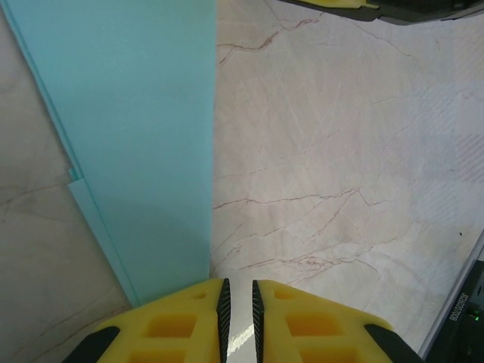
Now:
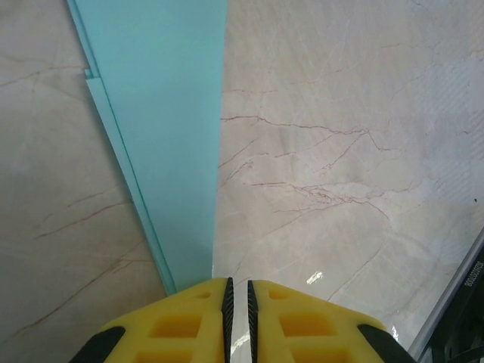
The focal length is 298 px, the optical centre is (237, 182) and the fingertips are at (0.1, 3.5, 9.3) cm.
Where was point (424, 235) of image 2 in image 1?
[412, 279]
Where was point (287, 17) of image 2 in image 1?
[278, 92]
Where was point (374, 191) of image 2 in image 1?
[363, 247]
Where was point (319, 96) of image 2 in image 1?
[310, 165]
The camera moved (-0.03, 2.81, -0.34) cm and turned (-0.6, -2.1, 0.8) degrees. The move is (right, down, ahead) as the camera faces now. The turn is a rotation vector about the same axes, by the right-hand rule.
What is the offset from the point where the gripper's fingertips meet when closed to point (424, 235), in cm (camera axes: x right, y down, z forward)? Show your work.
Match in image 1: (412, 279)
Lens distortion: small
Without the rotation = (412, 279) rotated by (0.6, 2.1, -0.8) degrees = (428, 275)
Parallax in y = 275 - 235 = 40 px
Pixels from centre = 275 - 182 = 93 px
Depth = (focal length * move down - pixels from centre * move ahead) / parallax = (298 * 2.81 - 93 * (-0.34)) / 40 = (837.38 - (-31.62)) / 40 = 869 / 40 = 21.7 cm
Right of the camera ≈ 13.8 cm
Down from the camera ≈ 3.9 cm
Offset = (right, down, depth) - fingertips = (13.8, 3.9, 21.7) - (0.1, 3.5, 9.3) = (13.7, 0.4, 12.4) cm
If I closed now, would that point be between the fingertips? no
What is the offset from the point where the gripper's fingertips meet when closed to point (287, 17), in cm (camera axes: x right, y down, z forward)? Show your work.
Match in image 1: (278, 92)
Lens distortion: small
Without the rotation = (278, 92) rotated by (0.6, 2.1, -0.8) degrees = (288, 87)
Parallax in y = 87 - 17 = 70 px
Pixels from centre = 87 - 182 = -95 px
Depth = (focal length * move down - pixels from centre * move ahead) / parallax = (298 * 2.81 - (-95) * (-0.34)) / 70 = (837.38 - 32.3) / 70 = 805.08 / 70 = 11.5 cm
Right of the camera = (x - centre x) * depth / focal length = (287 - 237) * 11.5 / 298 = 1.9 cm
Down from the camera = (y - centre y) * depth / focal length = (17 - 182) * 11.5 / 298 = -6.4 cm
Offset = (right, down, depth) - fingertips = (1.9, -6.4, 11.5) - (0.1, 3.5, 9.3) = (1.8, -9.9, 2.2) cm
If I closed now, would that point be between the fingertips? no
